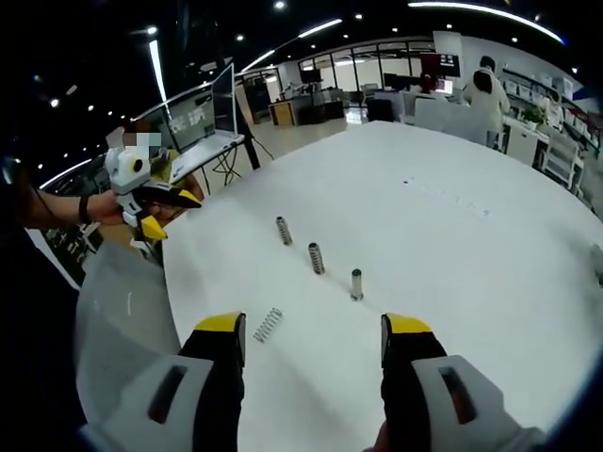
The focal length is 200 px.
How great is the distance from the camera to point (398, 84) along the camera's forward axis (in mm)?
3771

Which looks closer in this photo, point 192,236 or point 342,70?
point 192,236

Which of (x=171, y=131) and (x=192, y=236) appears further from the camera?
(x=171, y=131)

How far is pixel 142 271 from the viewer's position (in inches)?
13.18

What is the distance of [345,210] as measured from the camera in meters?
0.410

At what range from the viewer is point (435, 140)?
2.167 ft

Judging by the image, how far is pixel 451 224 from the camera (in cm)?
31.7

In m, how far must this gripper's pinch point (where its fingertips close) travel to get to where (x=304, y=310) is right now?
0.145

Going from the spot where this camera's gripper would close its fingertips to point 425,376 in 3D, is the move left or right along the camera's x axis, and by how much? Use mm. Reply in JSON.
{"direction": "right", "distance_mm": 36}

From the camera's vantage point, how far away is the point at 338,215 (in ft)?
1.318

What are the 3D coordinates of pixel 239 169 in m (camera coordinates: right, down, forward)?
(-1.088, -0.951, 2.860)

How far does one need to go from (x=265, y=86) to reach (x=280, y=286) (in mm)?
6729

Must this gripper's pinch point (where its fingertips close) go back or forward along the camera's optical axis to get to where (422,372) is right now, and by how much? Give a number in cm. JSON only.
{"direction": "back", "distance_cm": 7.6}

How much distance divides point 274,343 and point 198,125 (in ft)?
20.410

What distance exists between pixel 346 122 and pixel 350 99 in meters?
1.441

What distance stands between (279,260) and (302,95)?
211.87 inches

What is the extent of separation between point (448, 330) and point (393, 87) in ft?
18.580

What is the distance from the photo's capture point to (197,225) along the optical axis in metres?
0.495

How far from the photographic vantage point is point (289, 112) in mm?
4461

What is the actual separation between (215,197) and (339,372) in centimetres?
60.8

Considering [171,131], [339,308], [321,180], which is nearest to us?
[339,308]

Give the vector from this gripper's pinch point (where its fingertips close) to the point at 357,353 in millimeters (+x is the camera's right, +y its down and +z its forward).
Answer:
(52, 85, 75)

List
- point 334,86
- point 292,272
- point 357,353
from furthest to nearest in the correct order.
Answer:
point 334,86 → point 292,272 → point 357,353

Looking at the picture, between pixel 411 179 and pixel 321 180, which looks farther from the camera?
pixel 321 180

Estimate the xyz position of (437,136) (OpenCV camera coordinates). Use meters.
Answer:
(0.590, -0.436, 0.710)

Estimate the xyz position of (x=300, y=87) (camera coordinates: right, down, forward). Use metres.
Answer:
(-0.271, -3.912, 4.432)

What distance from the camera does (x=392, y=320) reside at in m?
0.094
